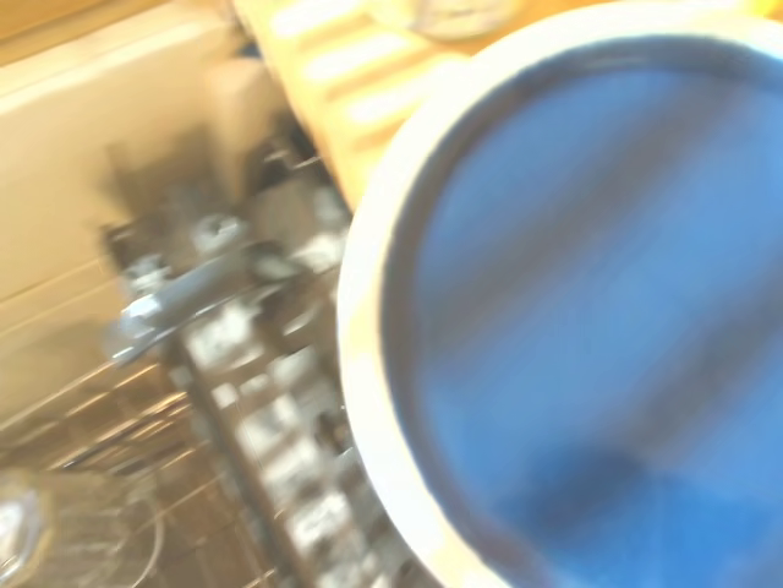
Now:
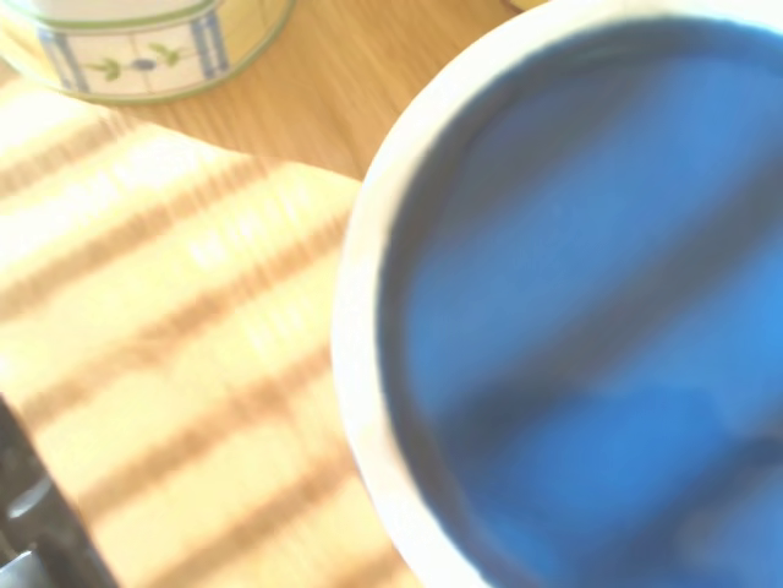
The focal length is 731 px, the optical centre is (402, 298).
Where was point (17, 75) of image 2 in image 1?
[374, 26]
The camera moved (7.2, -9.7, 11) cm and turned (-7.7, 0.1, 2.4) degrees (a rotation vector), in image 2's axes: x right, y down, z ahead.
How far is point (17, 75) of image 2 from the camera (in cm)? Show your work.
In image 1: (374, 26)
Lens distortion: small
Corrected for the turn = (374, 26) rotated by (7.7, -0.1, -2.4) degrees = (357, -91)
Shift in x = 357 − 17 = 340 px
Pixels from centre = 357 − 402 = -45 px
Depth = (focal length × move right − pixels from centre × move ahead) / shift = (731 × 7.2 − (-45) × 11) / 340 = (5263.2 − (-495)) / 340 = 5758.2 / 340 = 16.9 cm
